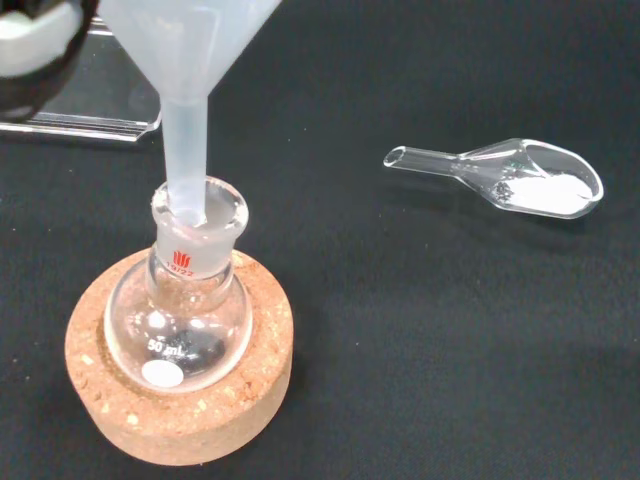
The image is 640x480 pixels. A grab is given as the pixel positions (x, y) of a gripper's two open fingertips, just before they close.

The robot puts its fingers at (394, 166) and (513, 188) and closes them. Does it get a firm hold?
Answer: No

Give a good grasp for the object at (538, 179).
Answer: [[488, 138], [538, 236]]

